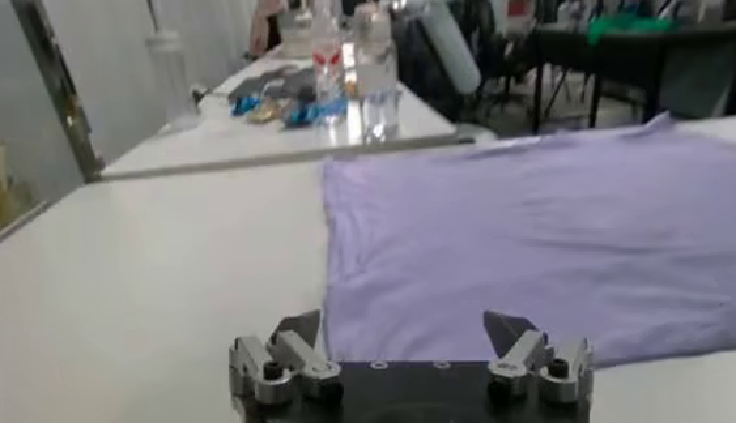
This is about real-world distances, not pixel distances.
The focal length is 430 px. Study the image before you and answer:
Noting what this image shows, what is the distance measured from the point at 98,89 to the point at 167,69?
1477mm

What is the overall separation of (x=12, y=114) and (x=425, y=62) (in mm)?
2318

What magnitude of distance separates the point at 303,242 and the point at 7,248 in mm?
331

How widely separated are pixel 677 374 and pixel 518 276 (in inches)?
4.86

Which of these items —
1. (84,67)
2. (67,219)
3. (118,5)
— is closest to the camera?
(67,219)

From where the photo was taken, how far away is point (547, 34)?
2.771 m

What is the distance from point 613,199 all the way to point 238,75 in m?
1.630

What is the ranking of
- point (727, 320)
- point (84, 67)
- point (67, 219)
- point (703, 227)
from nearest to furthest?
point (727, 320) < point (703, 227) < point (67, 219) < point (84, 67)

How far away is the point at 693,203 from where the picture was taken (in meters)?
0.425

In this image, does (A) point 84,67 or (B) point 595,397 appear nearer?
(B) point 595,397

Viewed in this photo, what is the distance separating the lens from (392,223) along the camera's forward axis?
0.445 m

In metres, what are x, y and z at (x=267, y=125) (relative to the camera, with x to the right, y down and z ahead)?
(-0.206, -0.175, 0.891)

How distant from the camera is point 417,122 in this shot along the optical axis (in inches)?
31.98

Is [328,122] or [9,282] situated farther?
[328,122]

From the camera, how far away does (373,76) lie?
2.316ft

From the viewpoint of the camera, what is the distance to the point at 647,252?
35.5cm

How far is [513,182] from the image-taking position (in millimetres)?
514

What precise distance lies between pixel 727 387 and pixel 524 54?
3.284 meters

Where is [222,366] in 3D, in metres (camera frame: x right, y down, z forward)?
(-0.096, 0.103, 0.285)

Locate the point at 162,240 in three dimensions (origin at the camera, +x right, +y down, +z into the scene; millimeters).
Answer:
(-217, 31, 458)

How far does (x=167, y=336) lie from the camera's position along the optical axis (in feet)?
1.044

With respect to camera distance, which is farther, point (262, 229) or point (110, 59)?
point (110, 59)

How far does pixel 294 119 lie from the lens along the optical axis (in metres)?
0.854
